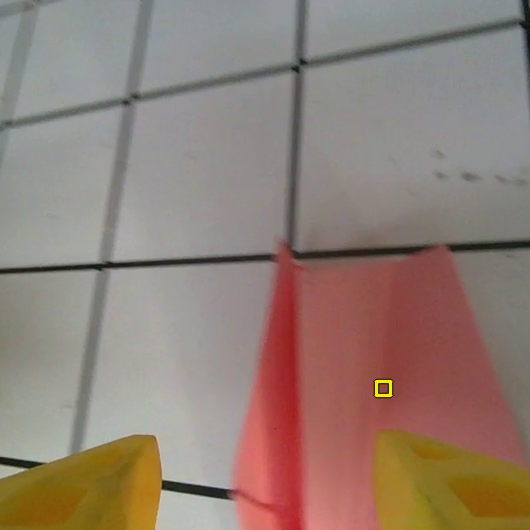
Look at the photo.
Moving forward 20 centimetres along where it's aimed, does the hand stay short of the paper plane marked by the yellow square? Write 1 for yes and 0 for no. 0
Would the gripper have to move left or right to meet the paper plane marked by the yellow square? right
